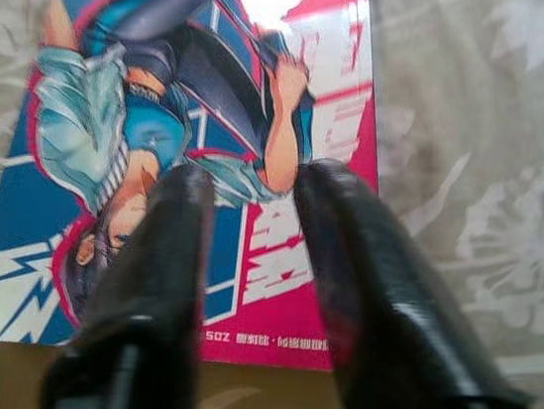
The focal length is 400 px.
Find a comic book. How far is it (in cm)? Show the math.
Pixel: (213, 52)
Endpoints: (19, 122), (374, 155)
Size in pixels = √((374 - 19)² + (155 - 122)²) = 357 px
Real size ≈ 14.5 cm
Depth = focal length × real size / size in pixels = 400 × 14.5 / 357 = 16.2 cm
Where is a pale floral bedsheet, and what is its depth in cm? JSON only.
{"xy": [469, 5], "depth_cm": 18.8}
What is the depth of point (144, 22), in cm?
18.1
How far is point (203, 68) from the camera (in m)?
0.174
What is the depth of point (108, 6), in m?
0.183
